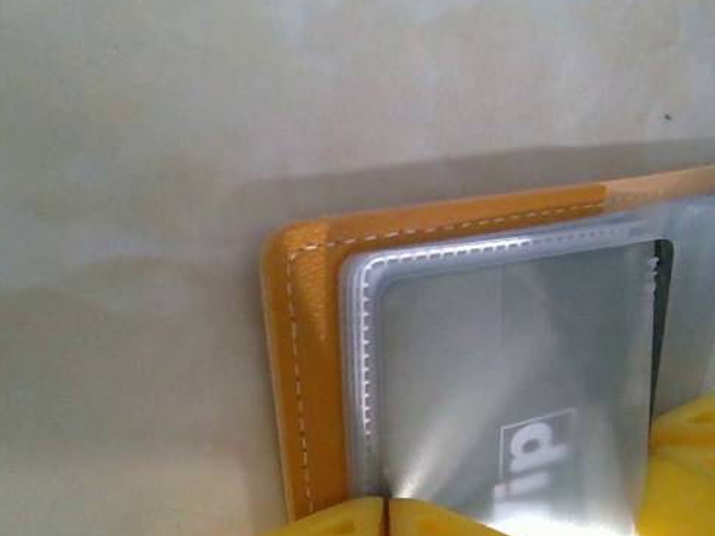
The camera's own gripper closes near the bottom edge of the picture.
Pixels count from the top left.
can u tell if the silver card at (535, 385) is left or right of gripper Right
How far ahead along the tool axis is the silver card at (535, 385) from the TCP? 0.013m
